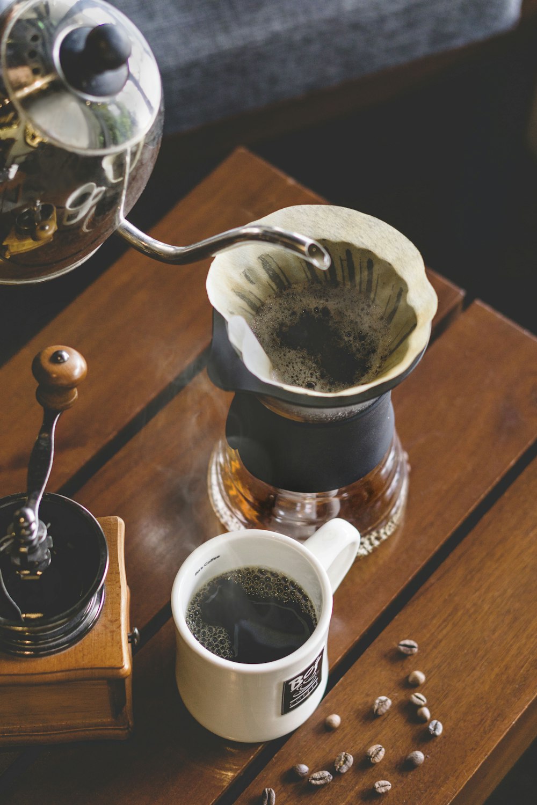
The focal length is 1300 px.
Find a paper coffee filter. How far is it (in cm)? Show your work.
Pixel: (348, 269)
Endpoints: (208, 277), (435, 293)
Size in pixels = sqrt((435 - 208)^2 + (293 - 277)^2) = 228 px
True size ≈ 12.4 cm
Depth = focal length * true size / size in pixels = 1300 * 12.4 / 228 = 70.7 cm
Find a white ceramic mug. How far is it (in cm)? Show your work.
Pixel: (276, 679)
Endpoints: (225, 737), (331, 520)
Size in pixels = sqrt((331 - 225)^2 + (737 - 520)^2) = 242 px
True size ≈ 12.3 cm
Depth = focal length * true size / size in pixels = 1300 * 12.3 / 242 = 66.1 cm
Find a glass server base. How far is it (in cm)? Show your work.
Pixel: (311, 508)
Endpoints: (209, 495), (406, 502)
Size in pixels = sqrt((406 - 209)^2 + (502 - 495)^2) = 197 px
True size ≈ 11.5 cm
Depth = focal length * true size / size in pixels = 1300 * 11.5 / 197 = 75.9 cm
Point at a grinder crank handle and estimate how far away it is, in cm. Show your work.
Pixel: (52, 401)
Endpoints: (36, 521), (64, 346)
Size in pixels = sqrt((64 - 36)^2 + (521 - 346)^2) = 177 px
True size ≈ 8.4 cm
Depth = focal length * true size / size in pixels = 1300 * 8.4 / 177 = 61.7 cm
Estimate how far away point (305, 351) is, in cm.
72.8
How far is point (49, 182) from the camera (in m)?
0.579
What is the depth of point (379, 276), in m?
0.707
